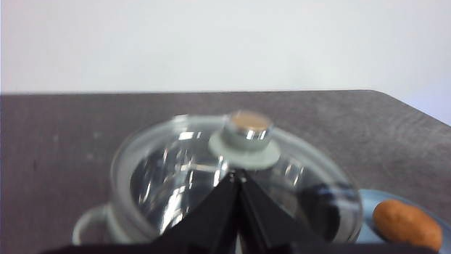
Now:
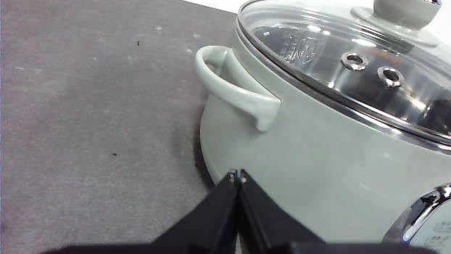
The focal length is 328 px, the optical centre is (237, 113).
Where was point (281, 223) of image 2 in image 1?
on the gripper
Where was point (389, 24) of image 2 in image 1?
[238, 154]
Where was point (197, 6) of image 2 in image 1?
[95, 96]
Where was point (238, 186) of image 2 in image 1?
on the gripper
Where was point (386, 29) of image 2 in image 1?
[236, 162]
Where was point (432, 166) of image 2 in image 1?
out of view
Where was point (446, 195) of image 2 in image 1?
out of view
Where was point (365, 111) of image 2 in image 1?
out of view
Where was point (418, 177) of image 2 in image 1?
out of view
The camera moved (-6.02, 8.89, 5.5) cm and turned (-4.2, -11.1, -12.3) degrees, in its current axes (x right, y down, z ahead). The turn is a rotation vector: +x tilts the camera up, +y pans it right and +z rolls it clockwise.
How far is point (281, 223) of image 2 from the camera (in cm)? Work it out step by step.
In image 1: it moves with the camera, so can't triangulate
Depth ~ 8.8 cm
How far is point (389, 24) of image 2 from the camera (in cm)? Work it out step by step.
In image 1: (238, 154)
Lens distortion: small
With the camera's turn undone = (238, 154) rotated by (4.2, 11.1, 12.3) degrees = (295, 136)
Shift in y = 136 - 24 = 112 px
Pixels from centre = 136 - 113 = 23 px
Depth = (focal length * move down - pixels from centre * move ahead) / shift = (328 * 8.89 - 23 * 5.5) / 112 = (2915.92 - 126.5) / 112 = 2789.42 / 112 = 24.9 cm
